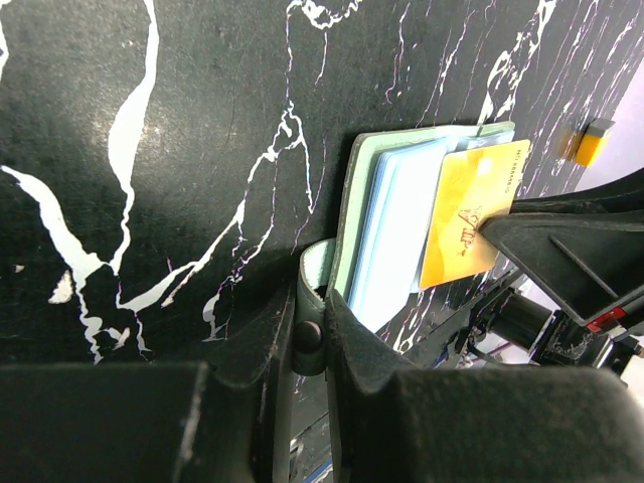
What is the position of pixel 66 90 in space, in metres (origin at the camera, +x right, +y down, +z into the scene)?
(-0.044, -0.028, 0.070)

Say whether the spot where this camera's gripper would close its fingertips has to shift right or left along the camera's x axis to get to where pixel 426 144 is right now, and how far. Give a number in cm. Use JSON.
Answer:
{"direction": "right", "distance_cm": 4.8}

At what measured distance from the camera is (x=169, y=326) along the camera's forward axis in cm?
11.4

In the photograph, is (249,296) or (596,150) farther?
(596,150)

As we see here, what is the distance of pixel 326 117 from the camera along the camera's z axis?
12.3 cm

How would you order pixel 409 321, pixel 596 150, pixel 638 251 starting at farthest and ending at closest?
pixel 596 150 → pixel 409 321 → pixel 638 251

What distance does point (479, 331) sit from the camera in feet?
1.556

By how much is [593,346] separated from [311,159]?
457mm

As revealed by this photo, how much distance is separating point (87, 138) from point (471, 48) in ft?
0.533

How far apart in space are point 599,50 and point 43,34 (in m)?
0.430

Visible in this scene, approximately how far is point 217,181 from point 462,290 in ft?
1.031

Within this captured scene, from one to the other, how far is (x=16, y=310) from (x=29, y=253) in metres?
0.013

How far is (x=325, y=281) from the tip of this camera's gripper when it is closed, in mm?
12

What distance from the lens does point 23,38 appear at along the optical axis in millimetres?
62

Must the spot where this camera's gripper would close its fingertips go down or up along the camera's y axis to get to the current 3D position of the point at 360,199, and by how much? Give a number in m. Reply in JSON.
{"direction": "up", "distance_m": 0.035}

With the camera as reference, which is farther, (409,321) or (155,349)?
(409,321)

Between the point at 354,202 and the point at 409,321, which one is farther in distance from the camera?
the point at 409,321

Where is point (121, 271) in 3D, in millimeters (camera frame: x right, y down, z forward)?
(-46, 6, 94)

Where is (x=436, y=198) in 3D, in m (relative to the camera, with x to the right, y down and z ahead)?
(0.059, -0.022, 0.191)

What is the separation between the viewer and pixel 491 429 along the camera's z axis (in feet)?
0.100

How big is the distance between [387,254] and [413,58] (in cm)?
7.8

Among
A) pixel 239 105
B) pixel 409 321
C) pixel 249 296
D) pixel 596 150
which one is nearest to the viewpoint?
pixel 239 105

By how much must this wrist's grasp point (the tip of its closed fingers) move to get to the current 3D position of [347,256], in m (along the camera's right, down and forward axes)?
(0.014, -0.014, 0.004)

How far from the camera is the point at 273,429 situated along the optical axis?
0.073 m

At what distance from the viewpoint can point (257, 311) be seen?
0.465ft

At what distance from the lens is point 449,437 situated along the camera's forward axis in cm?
3.0

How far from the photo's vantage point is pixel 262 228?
12.4 centimetres
